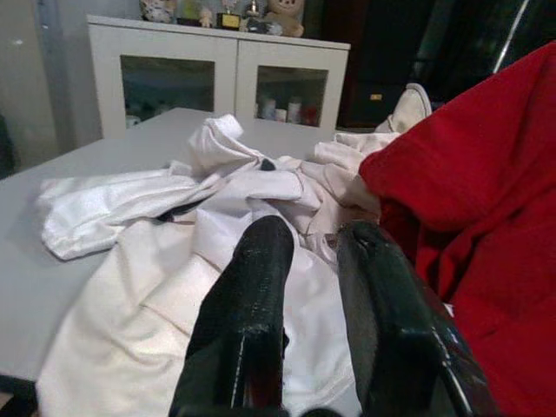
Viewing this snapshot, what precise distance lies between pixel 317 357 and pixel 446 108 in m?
0.190

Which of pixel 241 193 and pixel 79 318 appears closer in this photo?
pixel 79 318

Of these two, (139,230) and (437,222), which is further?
(139,230)

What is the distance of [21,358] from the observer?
0.206 meters

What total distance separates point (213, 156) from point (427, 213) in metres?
0.223

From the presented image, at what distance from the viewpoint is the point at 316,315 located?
0.250 m

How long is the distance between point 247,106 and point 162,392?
1.010 meters

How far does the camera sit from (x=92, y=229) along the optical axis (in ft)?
1.000

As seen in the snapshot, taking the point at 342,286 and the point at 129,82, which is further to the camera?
the point at 129,82

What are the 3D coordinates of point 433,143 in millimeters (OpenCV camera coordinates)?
(104, -44, 236)

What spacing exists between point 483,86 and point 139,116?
96.3 centimetres

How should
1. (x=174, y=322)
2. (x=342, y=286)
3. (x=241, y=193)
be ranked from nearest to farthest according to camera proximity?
(x=342, y=286)
(x=174, y=322)
(x=241, y=193)

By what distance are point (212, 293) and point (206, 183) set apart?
0.997 ft

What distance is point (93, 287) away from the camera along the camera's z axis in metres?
0.246

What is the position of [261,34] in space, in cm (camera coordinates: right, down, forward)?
(-4.7, -50.2, 101.5)

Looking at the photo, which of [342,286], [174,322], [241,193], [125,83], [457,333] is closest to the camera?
[457,333]

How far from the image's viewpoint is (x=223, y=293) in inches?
2.69

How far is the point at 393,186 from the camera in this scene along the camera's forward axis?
24.7 centimetres

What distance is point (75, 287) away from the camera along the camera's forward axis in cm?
26.1

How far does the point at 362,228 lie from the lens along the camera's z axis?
8.8cm

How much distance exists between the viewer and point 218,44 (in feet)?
3.195

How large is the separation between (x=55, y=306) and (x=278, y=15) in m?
1.319

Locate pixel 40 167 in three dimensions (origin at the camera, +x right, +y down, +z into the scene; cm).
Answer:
(-29.9, -5.4, 44.7)
